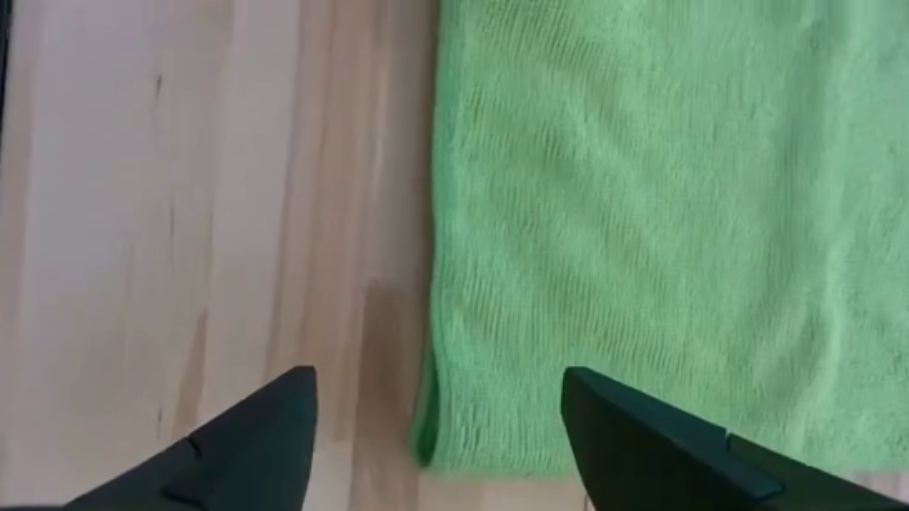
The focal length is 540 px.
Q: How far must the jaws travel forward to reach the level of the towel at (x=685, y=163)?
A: Roughly 3.9 in.
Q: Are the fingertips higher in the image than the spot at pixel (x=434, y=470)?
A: Yes.
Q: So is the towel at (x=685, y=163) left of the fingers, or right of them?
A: I'm going with right.
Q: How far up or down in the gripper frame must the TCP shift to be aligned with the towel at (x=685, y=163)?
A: It's 1.4 in up.
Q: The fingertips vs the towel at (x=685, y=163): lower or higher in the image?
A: In the image, the fingertips appear lower than the towel at (x=685, y=163).
